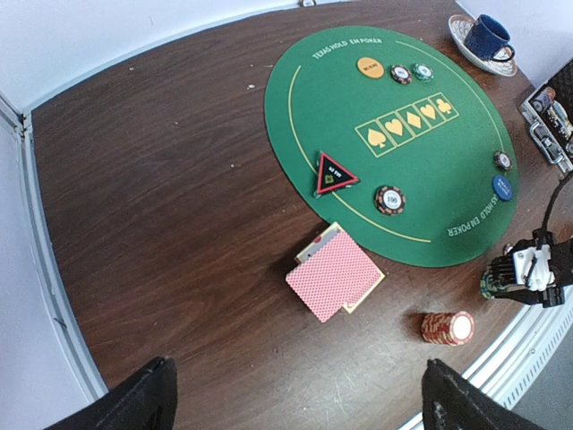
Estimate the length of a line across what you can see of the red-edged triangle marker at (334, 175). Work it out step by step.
True size ≈ 5.3 cm
Opposite edges: (318, 174), (357, 178)
Apparent size = sqrt((357 - 318)^2 + (178 - 174)^2) = 39 px
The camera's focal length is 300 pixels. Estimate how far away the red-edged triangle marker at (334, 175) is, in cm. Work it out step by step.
Depth = focal length * true size / apparent size = 300 * 5.3 / 39 = 40.8 cm
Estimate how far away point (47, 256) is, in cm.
32.6
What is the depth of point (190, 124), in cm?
39.4
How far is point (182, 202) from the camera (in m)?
0.361
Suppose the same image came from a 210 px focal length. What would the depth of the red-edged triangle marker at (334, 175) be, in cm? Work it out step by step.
Depth = focal length * true size / apparent size = 210 * 5.3 / 39 = 28.5 cm
